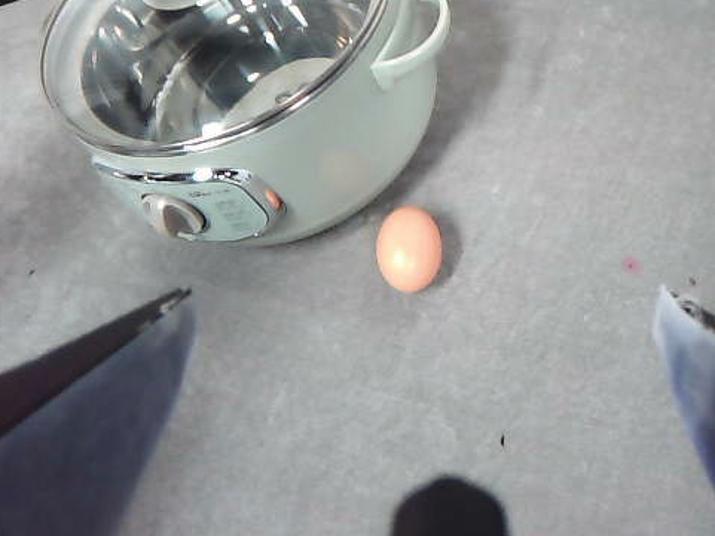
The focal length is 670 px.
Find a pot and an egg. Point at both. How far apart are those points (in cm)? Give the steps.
Pot: pixel (274, 143), depth: about 38.4 cm
Egg: pixel (409, 247), depth: about 42.2 cm
Difference in the image plane: about 9.9 cm
Depth difference = 42.2 - 38.4 = 3.8 cm
Total distance = sqrt(difference in the image plane^2 + depth difference^2) = sqrt(9.9^2 + 3.8^2) = 10.6 cm
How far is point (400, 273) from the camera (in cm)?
42.1
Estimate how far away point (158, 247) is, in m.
0.51
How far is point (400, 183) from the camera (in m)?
0.50
